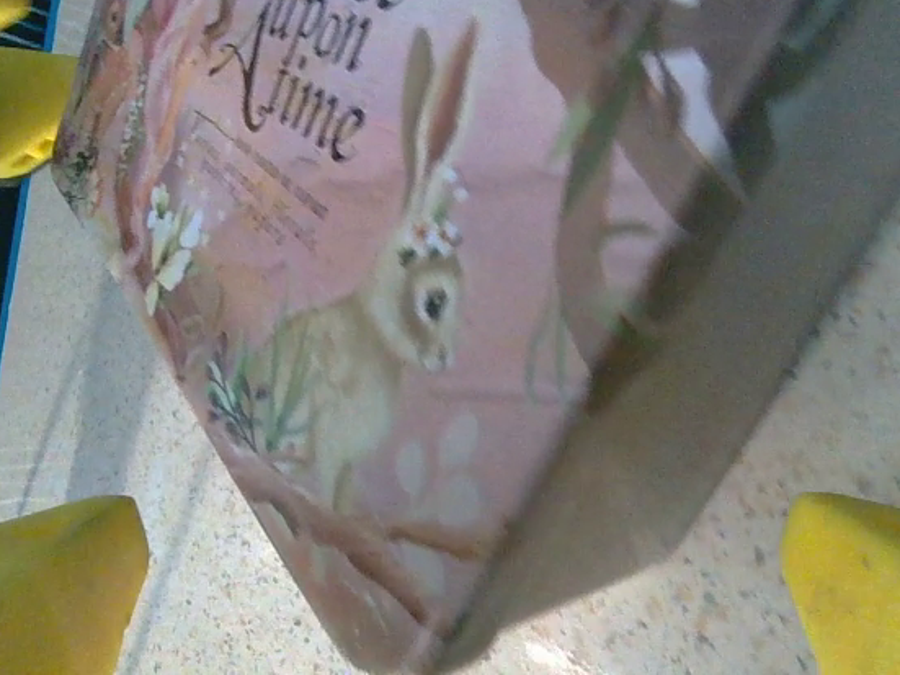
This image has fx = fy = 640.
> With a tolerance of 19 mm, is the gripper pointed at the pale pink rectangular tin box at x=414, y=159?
no
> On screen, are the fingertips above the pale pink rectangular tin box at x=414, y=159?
No.
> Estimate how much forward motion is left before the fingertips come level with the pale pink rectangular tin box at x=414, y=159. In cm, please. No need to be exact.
It's 3 cm.
